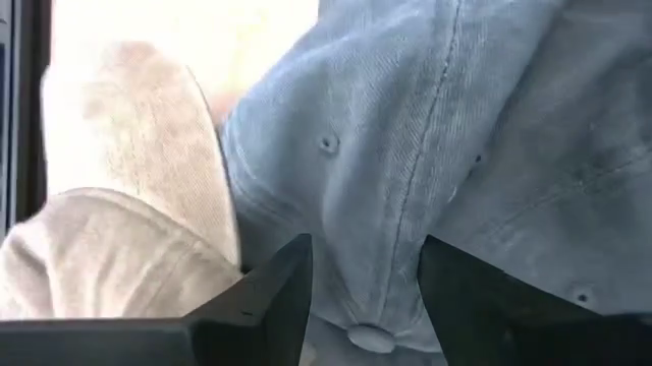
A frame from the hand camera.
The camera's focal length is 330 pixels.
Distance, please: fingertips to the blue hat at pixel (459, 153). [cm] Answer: 4.3 centimetres
